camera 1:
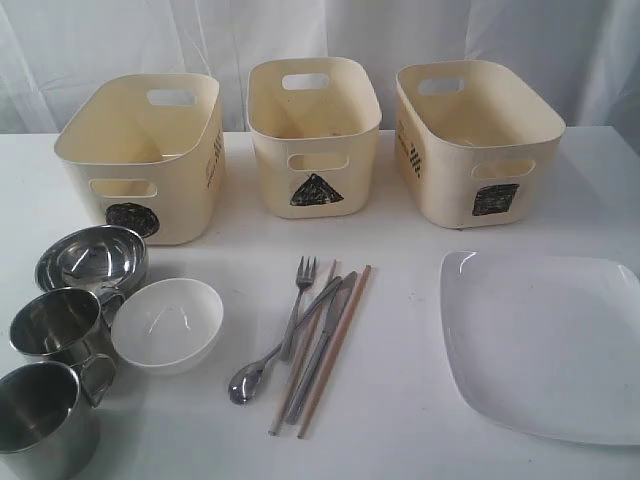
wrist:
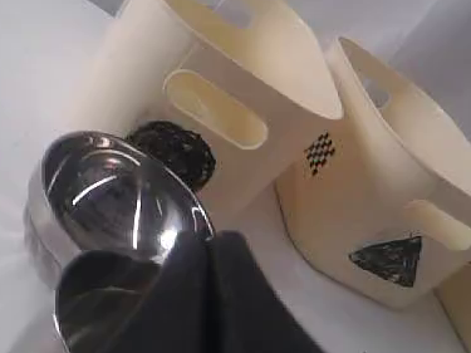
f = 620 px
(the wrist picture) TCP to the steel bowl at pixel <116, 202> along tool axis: 0.232 metres
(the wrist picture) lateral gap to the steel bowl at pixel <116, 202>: 0.053 metres left
